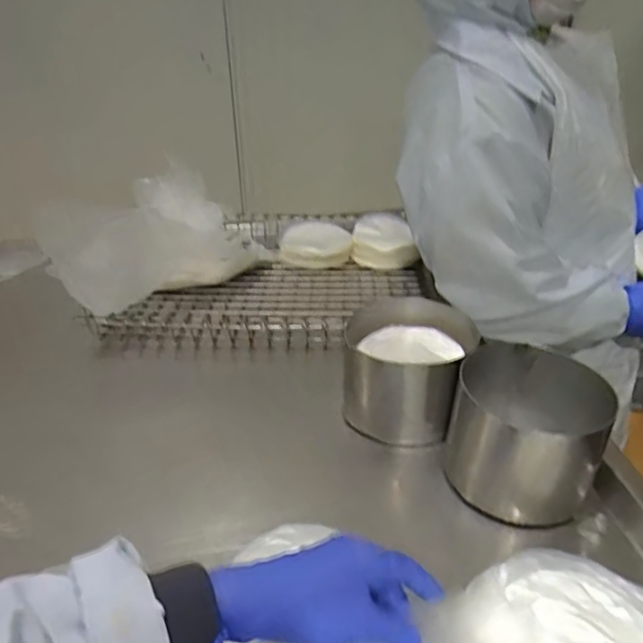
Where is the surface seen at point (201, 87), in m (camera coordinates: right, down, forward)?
(-0.144, -0.282, 0.706)

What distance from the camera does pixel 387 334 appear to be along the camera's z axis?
2.243ft

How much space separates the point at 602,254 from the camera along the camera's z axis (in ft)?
2.58

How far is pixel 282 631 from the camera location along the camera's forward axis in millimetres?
355

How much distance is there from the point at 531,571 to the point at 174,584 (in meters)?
0.28

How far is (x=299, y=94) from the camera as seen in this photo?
37.85 inches

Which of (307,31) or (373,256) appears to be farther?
(373,256)

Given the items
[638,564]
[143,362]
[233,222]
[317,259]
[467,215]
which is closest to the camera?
[638,564]

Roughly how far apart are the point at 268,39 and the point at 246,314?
14.75 inches

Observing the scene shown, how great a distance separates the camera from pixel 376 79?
1125 mm

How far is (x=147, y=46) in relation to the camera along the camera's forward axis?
502 mm

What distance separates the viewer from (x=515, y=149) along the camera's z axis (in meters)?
0.67

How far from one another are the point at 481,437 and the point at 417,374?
0.301ft

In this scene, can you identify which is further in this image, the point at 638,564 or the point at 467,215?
the point at 467,215

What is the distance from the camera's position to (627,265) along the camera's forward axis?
808 mm

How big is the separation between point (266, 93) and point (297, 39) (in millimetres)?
93

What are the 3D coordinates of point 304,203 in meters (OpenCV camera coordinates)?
(-0.038, -0.268, 1.330)

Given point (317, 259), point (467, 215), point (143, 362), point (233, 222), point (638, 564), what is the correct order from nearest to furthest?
point (638, 564) < point (467, 215) < point (143, 362) < point (317, 259) < point (233, 222)

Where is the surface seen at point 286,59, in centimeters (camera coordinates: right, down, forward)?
(-5.1, -37.4, 83.7)

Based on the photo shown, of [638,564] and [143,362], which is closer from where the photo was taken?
[638,564]

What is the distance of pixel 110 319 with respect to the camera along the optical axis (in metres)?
0.79

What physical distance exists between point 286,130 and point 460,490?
0.71 metres

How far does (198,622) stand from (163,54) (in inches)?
18.83
